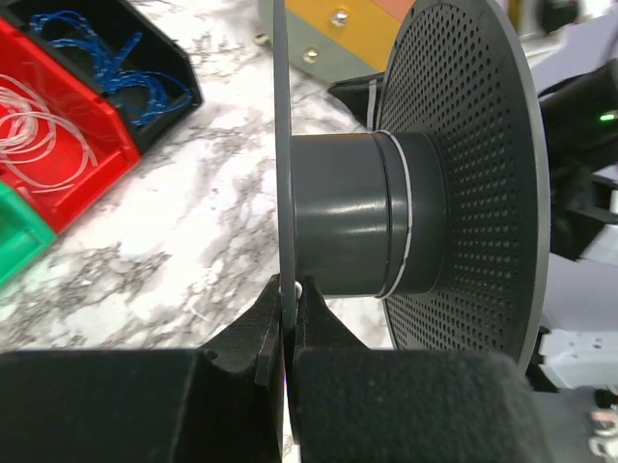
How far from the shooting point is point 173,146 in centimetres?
48.6

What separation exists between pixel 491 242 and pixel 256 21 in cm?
62.9

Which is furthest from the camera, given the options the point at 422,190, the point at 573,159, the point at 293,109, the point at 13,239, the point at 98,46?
the point at 293,109

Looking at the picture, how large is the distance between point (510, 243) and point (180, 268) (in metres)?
0.394

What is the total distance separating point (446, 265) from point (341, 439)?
14.1 centimetres

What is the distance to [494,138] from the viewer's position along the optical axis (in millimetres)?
127

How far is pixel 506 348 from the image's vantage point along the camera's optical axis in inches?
4.74

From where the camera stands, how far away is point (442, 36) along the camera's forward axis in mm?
159

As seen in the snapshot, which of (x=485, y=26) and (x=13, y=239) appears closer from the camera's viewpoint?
(x=485, y=26)

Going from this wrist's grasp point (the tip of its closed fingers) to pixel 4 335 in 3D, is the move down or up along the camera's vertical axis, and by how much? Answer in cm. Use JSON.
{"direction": "down", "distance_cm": 7.3}

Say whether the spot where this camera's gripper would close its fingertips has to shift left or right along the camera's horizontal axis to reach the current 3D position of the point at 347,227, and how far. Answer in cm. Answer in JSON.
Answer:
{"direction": "right", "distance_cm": 2.1}

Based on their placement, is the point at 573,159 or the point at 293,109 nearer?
the point at 573,159

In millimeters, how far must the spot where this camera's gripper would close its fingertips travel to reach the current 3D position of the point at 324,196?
38

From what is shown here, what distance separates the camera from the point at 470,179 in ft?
0.460

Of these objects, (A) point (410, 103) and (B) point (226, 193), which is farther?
(B) point (226, 193)

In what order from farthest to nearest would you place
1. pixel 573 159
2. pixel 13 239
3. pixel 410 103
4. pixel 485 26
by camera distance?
1. pixel 13 239
2. pixel 573 159
3. pixel 410 103
4. pixel 485 26

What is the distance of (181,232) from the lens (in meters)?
0.458

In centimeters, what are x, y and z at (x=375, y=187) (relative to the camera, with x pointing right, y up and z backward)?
(2.6, 2.0, -15.9)

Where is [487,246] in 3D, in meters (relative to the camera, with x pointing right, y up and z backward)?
(0.061, -0.004, -0.131)

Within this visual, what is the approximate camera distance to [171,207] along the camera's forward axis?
46.1 centimetres

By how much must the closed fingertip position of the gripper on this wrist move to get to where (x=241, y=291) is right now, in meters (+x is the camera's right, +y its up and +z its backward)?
(-0.081, -0.051, -0.326)

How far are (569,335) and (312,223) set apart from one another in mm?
507

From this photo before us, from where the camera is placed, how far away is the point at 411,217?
15.7cm

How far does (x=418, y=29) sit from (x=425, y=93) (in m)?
0.030

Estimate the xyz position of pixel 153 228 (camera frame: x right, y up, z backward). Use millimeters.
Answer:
(-187, 9, -443)

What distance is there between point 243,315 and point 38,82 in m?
0.430

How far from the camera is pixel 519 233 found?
0.374 ft
